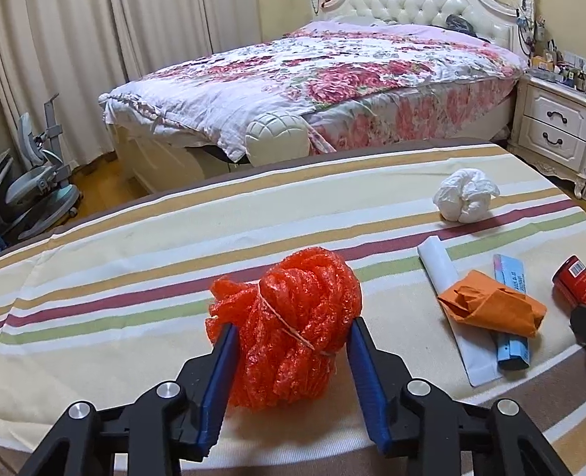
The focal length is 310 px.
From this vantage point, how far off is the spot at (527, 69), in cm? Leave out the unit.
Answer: 117.4
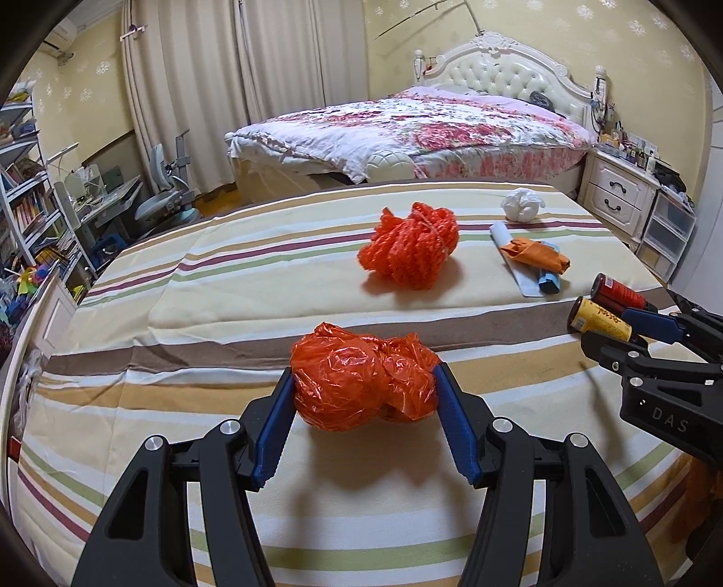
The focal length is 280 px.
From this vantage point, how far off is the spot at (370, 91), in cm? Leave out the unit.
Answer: 250.9
